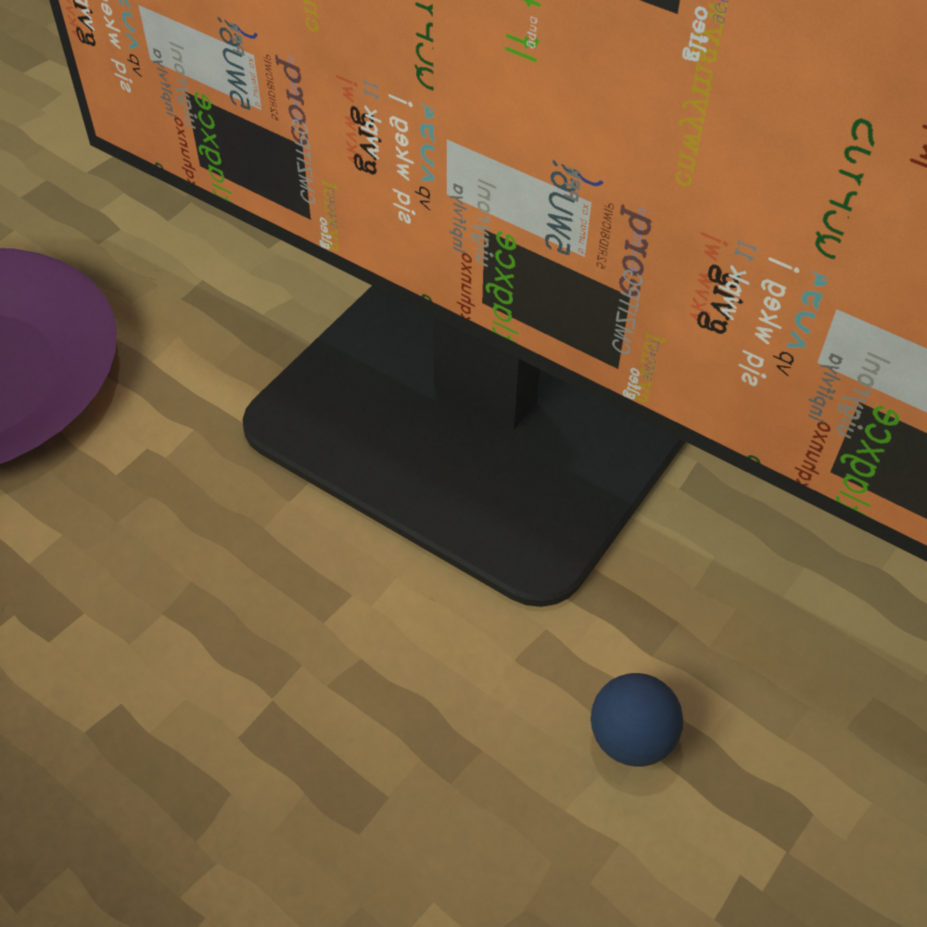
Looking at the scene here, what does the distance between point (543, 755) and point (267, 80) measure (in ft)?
1.156

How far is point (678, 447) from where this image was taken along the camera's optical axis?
67.9 centimetres

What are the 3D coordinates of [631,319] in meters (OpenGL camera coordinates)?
(0.077, 0.066, -0.551)

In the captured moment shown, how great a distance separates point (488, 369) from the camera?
25.91 inches

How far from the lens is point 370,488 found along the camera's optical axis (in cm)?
65.7

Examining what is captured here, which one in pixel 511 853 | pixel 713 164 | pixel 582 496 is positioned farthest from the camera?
pixel 582 496

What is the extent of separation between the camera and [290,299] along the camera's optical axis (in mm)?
759

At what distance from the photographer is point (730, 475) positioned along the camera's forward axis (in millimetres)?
678

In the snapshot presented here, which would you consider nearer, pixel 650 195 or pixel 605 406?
pixel 650 195

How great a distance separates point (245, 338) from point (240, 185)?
0.109 m

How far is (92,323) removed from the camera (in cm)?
72.1

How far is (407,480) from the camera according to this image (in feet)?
2.167

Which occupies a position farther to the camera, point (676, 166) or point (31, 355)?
point (31, 355)

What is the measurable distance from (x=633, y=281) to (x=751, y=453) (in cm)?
10.2

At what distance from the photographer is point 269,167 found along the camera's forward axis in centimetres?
63.3

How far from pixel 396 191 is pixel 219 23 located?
11.6cm

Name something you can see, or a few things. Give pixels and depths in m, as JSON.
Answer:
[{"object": "monitor", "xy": [562, 244], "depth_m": 0.545}]

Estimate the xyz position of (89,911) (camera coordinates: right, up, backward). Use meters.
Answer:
(-0.163, -0.196, -0.527)
